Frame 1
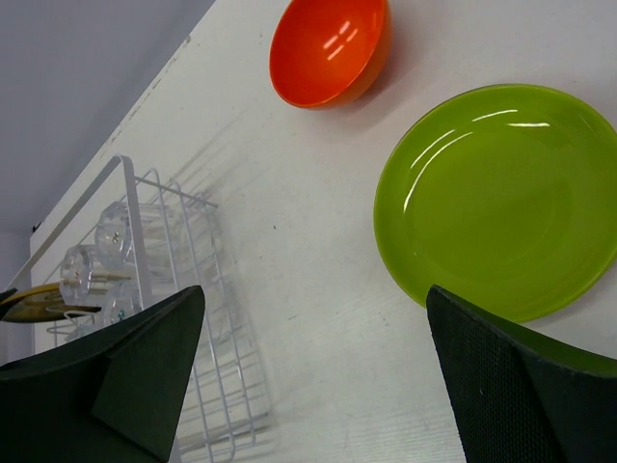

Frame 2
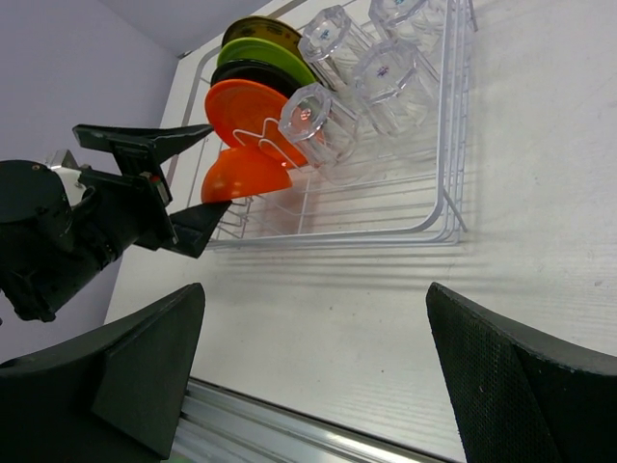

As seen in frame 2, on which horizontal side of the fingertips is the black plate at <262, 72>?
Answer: left
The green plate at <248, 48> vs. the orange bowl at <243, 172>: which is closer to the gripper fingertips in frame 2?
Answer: the orange bowl
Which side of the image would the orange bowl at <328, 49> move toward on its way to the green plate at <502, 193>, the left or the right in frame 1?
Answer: right
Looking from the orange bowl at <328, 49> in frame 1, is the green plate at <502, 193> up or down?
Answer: down
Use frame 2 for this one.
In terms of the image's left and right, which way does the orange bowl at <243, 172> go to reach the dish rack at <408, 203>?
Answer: right
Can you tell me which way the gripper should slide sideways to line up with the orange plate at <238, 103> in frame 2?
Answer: left
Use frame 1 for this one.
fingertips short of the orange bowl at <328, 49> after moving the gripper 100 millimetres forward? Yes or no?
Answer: yes
